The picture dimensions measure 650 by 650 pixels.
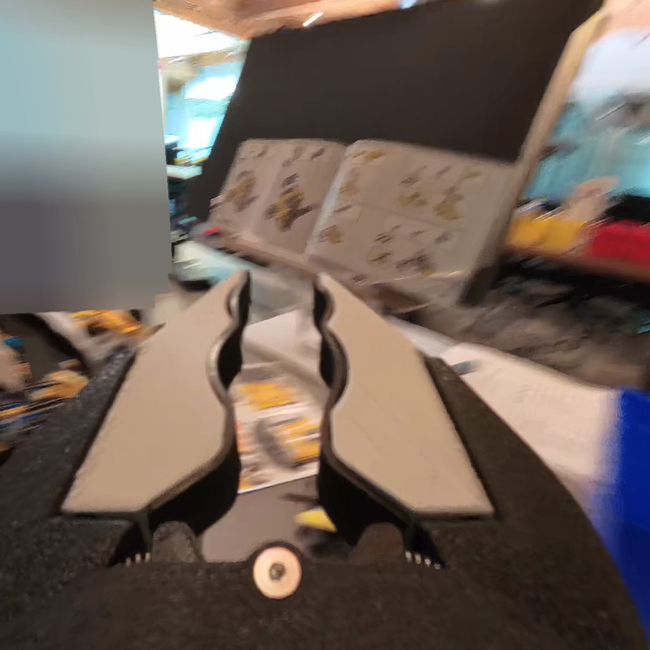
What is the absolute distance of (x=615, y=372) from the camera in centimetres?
274.3

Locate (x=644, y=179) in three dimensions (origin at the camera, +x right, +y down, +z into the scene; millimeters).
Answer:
(3609, -1684, 5016)

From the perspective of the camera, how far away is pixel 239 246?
497 millimetres

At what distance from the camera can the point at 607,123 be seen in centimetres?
512.1

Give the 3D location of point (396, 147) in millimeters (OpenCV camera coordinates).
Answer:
(66, -174, 400)

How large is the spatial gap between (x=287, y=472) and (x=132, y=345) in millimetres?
286

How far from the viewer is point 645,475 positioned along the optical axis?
0.348 meters

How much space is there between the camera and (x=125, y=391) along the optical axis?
8.1 centimetres

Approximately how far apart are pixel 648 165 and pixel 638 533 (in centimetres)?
619.4

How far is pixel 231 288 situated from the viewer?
0.120 m

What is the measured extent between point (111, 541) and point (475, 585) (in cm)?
5.0

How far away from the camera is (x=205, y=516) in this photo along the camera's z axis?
70mm

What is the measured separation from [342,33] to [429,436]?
0.537 meters

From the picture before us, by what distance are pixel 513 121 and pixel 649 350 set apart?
3598 mm

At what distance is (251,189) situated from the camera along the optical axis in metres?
0.517

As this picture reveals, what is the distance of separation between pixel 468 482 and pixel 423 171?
363mm

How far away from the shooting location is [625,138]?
199.58 inches

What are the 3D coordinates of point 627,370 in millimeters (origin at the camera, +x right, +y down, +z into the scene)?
(1887, 282, 2797)
